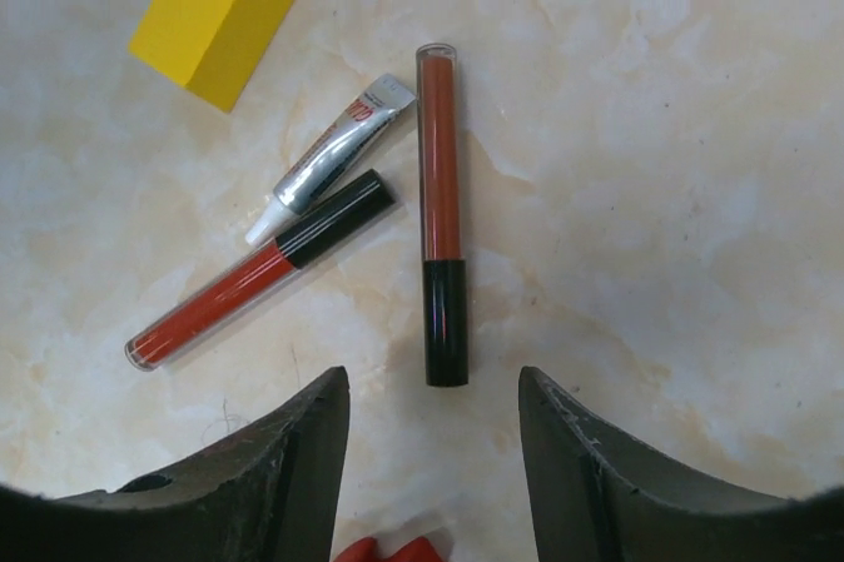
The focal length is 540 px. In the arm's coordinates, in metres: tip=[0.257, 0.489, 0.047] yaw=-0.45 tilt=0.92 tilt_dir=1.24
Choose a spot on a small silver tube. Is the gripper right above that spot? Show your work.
Small silver tube: pixel (326, 153)
Going straight down, the gripper lands at: (443, 373)
Gap right in the picture ≈ -0.037 m
Gap up in the picture ≈ 0.069 m
Picture right, in the arm's axes = (cos(yaw), sin(yaw)) = (cos(-0.45), sin(-0.45)) = (0.900, -0.435)
Picture up, in the arm's axes = (-sin(yaw), cos(yaw)) = (0.435, 0.900)
Move = gap right · picture right + gap up · picture up = -0.037 · (0.900, -0.435) + 0.069 · (0.435, 0.900) = (-0.003, 0.078) m
Goal = tip + move = (0.257, 0.489) + (-0.003, 0.078) = (0.254, 0.567) m
Distance to move = √((-0.003)² + 0.078²) = 0.078 m
Lined up (within 0.02 m)? 0.078 ≥ 0.02, so no
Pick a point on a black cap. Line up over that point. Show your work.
Black cap: pixel (338, 218)
Going straight down, the gripper lands at: (443, 373)
Gap right in the picture ≈ -0.032 m
Gap up in the picture ≈ 0.049 m
Picture right, in the arm's axes = (cos(yaw), sin(yaw)) = (cos(-0.45), sin(-0.45)) = (0.900, -0.435)
Picture up, in the arm's axes = (-sin(yaw), cos(yaw)) = (0.435, 0.900)
Move = gap right · picture right + gap up · picture up = -0.032 · (0.900, -0.435) + 0.049 · (0.435, 0.900) = (-0.007, 0.058) m
Goal = tip + move = (0.257, 0.489) + (-0.007, 0.058) = (0.250, 0.547) m
Distance to move = √((-0.007)² + 0.058²) = 0.058 m
Lined up already (within 0.02 m)? 0.058 ≥ 0.02, so no
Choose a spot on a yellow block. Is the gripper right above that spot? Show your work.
Yellow block: pixel (208, 43)
Going straight down, the gripper lands at: (443, 373)
Gap right in the picture ≈ -0.069 m
Gap up in the picture ≈ 0.099 m
Picture right, in the arm's axes = (cos(yaw), sin(yaw)) = (cos(-0.45), sin(-0.45)) = (0.900, -0.435)
Picture up, in the arm's axes = (-sin(yaw), cos(yaw)) = (0.435, 0.900)
Move = gap right · picture right + gap up · picture up = -0.069 · (0.900, -0.435) + 0.099 · (0.435, 0.900) = (-0.019, 0.119) m
Goal = tip + move = (0.257, 0.489) + (-0.019, 0.119) = (0.238, 0.608) m
Distance to move = √((-0.019)² + 0.119²) = 0.121 m
Lined up (within 0.02 m)? 0.121 ≥ 0.02, so no
